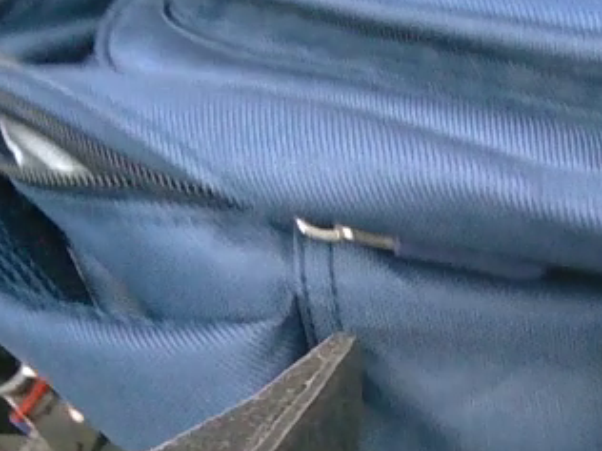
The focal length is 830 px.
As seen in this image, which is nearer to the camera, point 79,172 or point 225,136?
point 225,136

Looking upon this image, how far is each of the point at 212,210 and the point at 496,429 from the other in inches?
2.56

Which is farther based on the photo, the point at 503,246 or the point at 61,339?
the point at 61,339

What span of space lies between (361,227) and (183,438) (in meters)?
0.051

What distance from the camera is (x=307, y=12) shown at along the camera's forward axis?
19.3cm

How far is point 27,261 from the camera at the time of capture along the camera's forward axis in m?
0.198

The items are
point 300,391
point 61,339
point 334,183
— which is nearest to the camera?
point 300,391

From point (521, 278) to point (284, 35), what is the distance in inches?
3.75

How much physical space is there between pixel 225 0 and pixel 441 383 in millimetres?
122

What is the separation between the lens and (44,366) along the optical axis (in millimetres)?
175

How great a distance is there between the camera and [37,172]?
175 mm

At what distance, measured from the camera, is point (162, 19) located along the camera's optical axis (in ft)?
0.800

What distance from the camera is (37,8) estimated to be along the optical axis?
263 mm

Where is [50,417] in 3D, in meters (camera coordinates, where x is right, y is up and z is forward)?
(-0.144, -0.115, 0.536)

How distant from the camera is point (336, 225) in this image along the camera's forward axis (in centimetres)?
13.9

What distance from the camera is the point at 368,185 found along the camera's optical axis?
0.133m

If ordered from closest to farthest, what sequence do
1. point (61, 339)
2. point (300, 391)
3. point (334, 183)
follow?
1. point (300, 391)
2. point (334, 183)
3. point (61, 339)

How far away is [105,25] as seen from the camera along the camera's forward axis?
0.263 m

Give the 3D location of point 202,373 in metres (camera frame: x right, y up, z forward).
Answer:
(-0.016, -0.025, 0.148)

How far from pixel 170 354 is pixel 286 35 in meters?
0.090

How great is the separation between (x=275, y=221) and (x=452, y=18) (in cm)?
5.1

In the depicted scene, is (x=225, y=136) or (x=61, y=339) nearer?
(x=225, y=136)

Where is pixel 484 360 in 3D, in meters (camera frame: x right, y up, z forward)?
(0.033, -0.024, 0.146)
